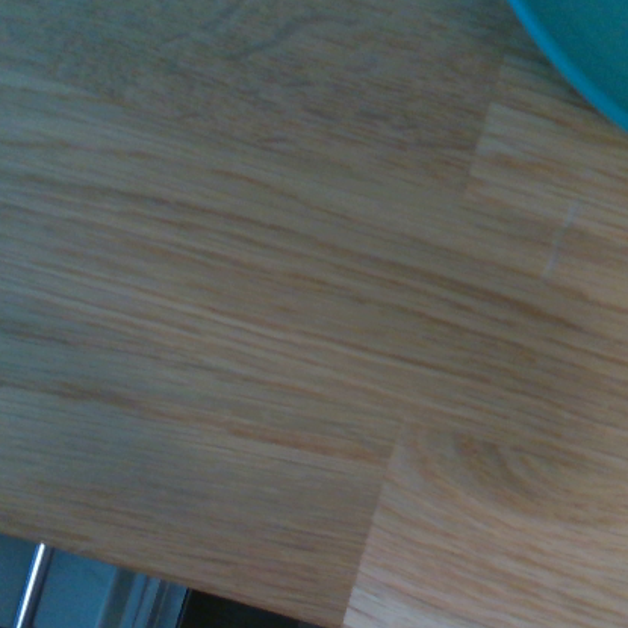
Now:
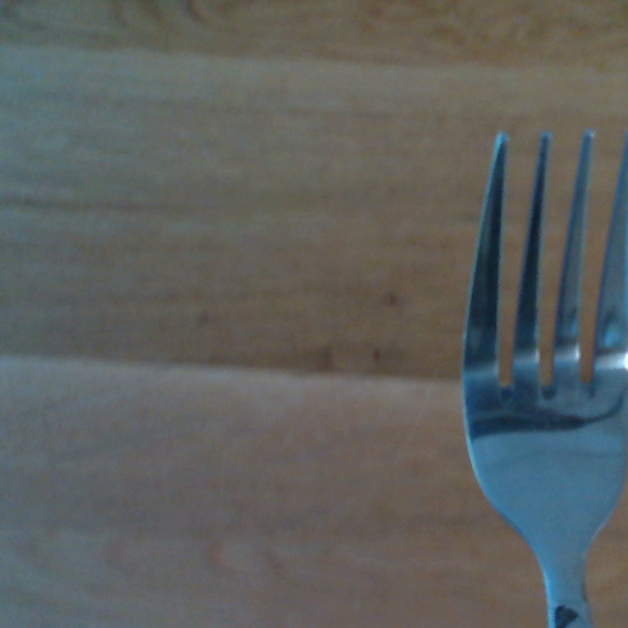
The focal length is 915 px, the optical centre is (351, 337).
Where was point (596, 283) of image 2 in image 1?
out of view
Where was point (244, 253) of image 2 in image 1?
out of view
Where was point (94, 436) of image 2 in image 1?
out of view
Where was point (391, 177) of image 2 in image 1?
out of view
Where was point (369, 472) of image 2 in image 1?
out of view
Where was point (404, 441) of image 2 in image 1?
out of view
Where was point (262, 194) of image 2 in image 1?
out of view
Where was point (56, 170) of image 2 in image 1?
out of view
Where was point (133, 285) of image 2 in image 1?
out of view
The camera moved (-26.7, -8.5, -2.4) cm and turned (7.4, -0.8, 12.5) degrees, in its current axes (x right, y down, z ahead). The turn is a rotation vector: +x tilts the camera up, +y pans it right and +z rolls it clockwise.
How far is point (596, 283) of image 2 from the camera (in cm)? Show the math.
Same point in image 1: out of view, so can't triangulate
Depth ≈ 27.1 cm
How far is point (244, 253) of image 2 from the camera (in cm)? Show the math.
Same point in image 1: out of view, so can't triangulate
Depth ≈ 28.0 cm
